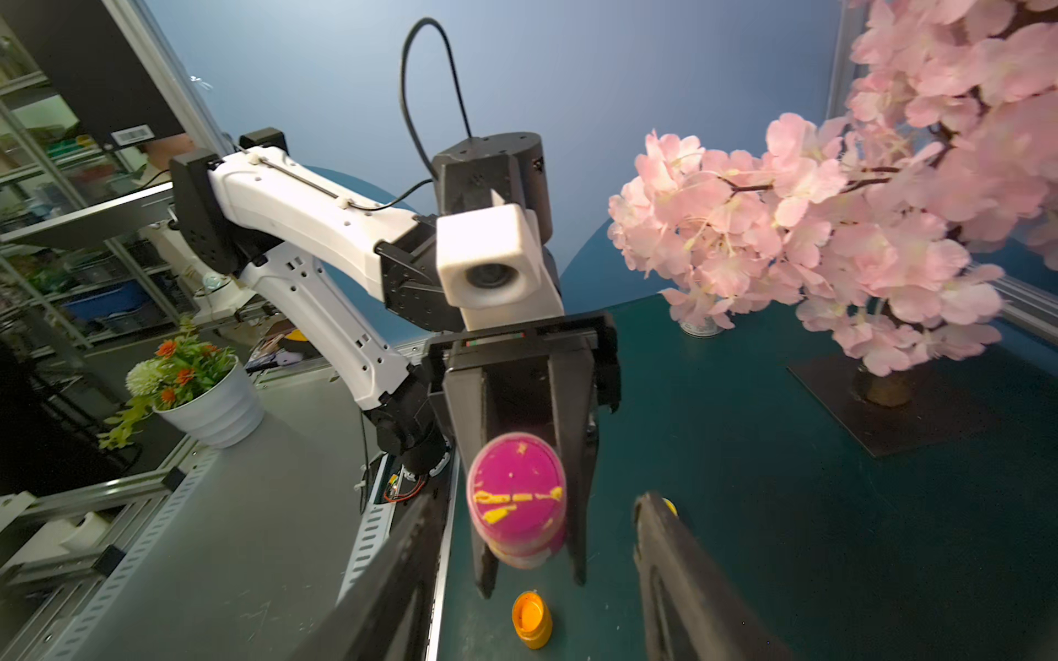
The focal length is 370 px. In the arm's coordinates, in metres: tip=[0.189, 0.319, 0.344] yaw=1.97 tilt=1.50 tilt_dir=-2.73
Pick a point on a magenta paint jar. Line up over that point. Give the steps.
Magenta paint jar: at (516, 483)
Spot straight below the gripper: (542, 551)
Offset right in the picture ≈ -0.006 m
Offset up in the picture ≈ 0.014 m
Picture right, in the arm's axes = (cos(yaw), sin(yaw)) = (cos(1.97), sin(1.97)) = (-0.389, 0.921)
Picture up, in the arm's axes = (-sin(yaw), cos(yaw)) = (-0.921, -0.389)
Move = offset right · picture right + offset up · picture up = -0.006 · (-0.389, 0.921) + 0.014 · (-0.921, -0.389) = (-0.011, -0.011) m
Target = tip + move = (0.189, 0.319) + (-0.011, -0.011) = (0.178, 0.308) m
Length of the move = √((-0.011)² + (-0.011)²) = 0.016 m
Lined up to begin with (within 0.02 m)? 0.016 < 0.02, so yes
